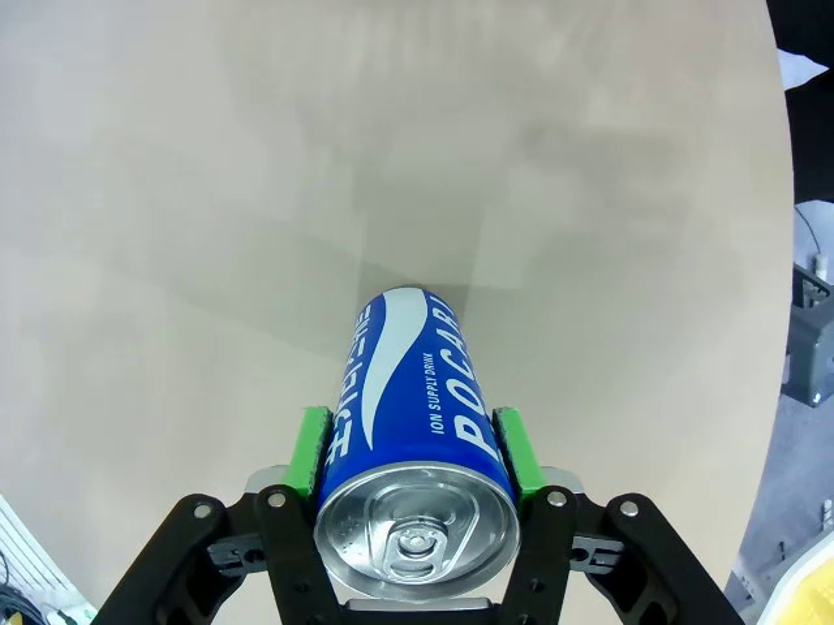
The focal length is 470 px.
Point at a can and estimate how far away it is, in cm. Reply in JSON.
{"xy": [411, 405], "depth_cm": 11.8}
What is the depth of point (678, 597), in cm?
6.8
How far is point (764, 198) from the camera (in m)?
0.227
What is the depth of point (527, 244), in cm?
22.0
